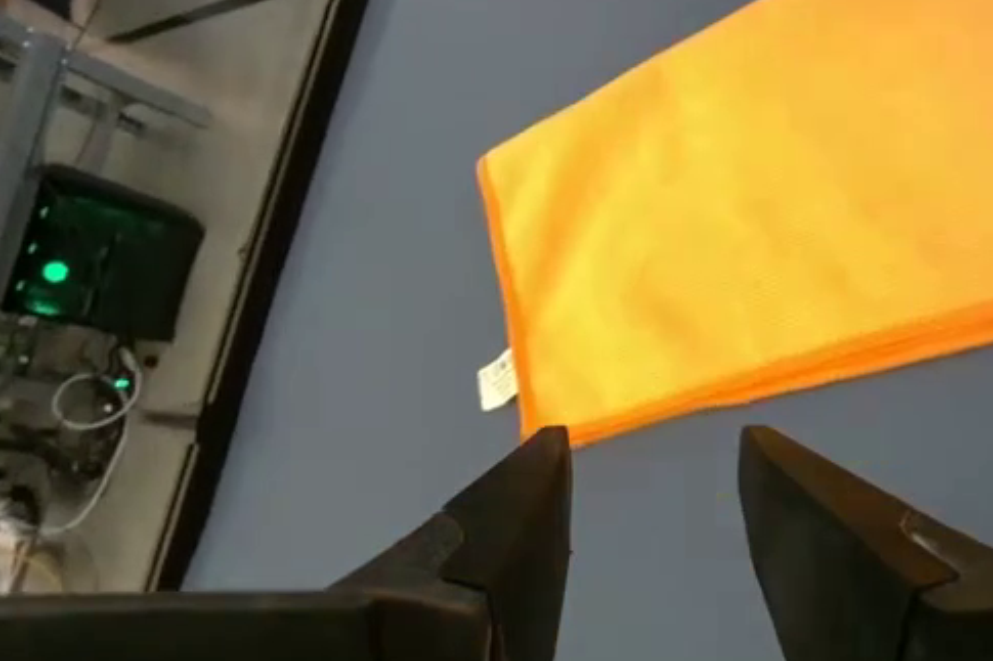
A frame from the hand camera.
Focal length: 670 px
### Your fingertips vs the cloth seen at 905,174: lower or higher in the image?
In the image, the fingertips appear lower than the cloth seen at 905,174.

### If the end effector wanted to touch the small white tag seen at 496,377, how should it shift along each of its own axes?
You'd move 5.4 cm to the left, 6.4 cm down and 18.5 cm forward.

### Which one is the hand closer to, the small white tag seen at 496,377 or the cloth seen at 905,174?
It's the cloth.

